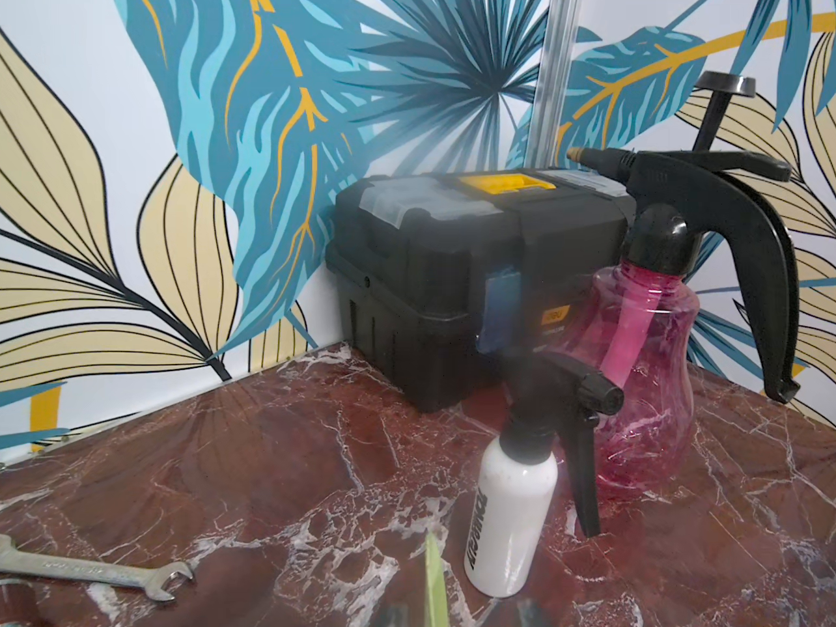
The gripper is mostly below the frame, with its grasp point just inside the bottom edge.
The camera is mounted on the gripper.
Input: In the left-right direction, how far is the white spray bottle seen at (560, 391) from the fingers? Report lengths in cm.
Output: Right: 5.0 centimeters.
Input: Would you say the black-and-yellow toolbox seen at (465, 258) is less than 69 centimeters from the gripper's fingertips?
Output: Yes.
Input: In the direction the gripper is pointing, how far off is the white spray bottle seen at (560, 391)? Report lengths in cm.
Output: 12.3 centimeters.
